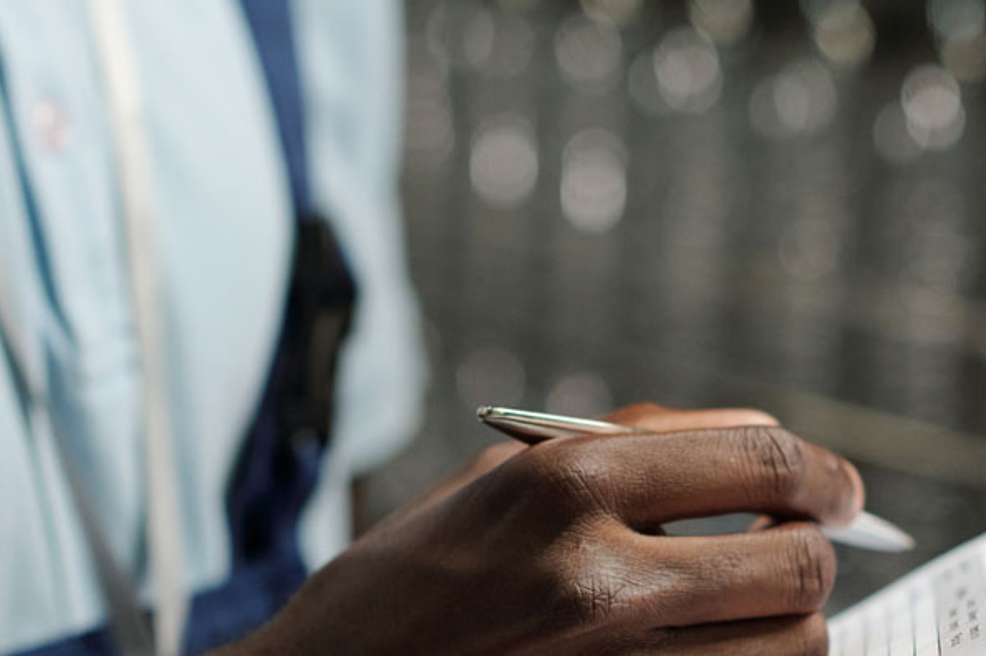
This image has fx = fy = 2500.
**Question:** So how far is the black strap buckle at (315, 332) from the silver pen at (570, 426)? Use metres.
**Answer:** 0.180m

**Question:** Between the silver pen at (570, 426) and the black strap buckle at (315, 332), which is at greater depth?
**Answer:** The black strap buckle

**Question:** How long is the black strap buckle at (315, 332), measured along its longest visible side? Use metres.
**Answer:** 0.062m

